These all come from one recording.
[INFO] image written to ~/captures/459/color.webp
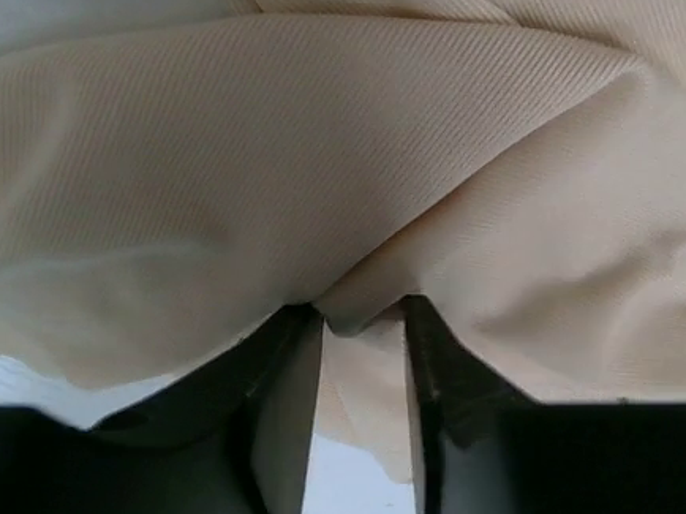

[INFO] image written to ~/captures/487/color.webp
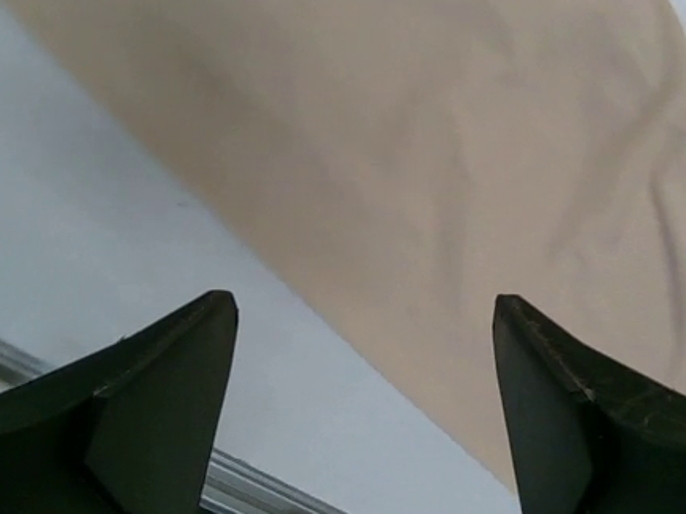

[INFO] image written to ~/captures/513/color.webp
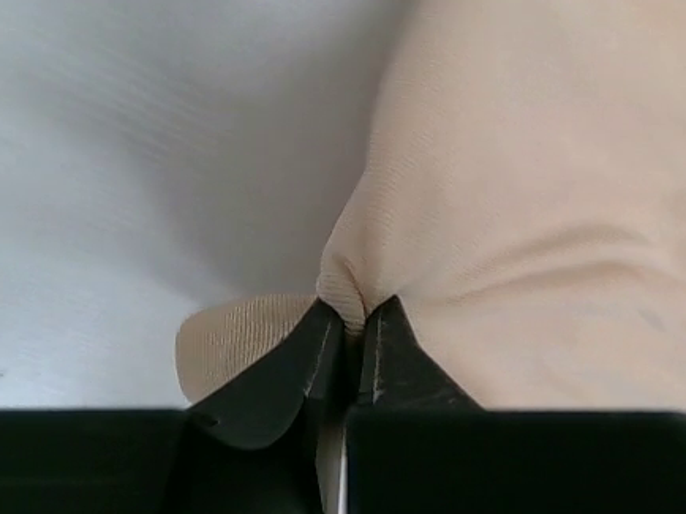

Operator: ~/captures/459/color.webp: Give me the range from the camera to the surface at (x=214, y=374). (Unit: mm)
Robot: 96
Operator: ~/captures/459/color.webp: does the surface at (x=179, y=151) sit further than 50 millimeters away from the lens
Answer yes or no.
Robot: yes
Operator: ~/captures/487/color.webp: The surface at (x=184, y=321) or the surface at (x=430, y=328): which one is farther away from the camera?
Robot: surface at (x=430, y=328)
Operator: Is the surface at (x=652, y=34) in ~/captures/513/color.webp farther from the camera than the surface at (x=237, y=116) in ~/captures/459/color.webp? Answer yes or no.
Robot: yes
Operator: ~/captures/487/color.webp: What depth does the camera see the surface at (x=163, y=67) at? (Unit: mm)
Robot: 281
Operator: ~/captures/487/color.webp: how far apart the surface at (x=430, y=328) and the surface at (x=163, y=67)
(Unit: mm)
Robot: 199
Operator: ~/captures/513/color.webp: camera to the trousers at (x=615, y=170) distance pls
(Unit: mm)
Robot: 222
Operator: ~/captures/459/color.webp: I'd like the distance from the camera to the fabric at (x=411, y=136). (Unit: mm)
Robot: 111
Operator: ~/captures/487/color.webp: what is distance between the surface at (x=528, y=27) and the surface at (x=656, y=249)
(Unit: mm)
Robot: 149
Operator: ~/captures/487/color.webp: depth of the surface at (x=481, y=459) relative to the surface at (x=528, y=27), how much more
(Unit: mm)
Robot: 149
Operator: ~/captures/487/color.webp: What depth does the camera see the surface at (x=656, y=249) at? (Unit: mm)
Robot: 335
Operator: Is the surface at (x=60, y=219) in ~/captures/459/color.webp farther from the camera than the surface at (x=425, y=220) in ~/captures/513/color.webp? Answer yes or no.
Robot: no
